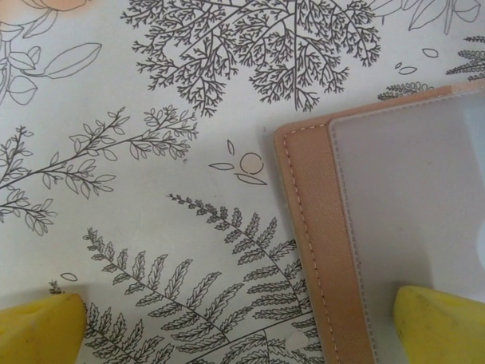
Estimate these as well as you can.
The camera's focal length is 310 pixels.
(1) What move do the gripper fingers need, in their own frame, to reach the card holder at (316, 231)? Use a full sentence.
Solution: The end effector reaches the card holder at (316, 231) with its fingertips after moving 0.024 meters to the right, 0.019 meters up and 0.012 meters forward.
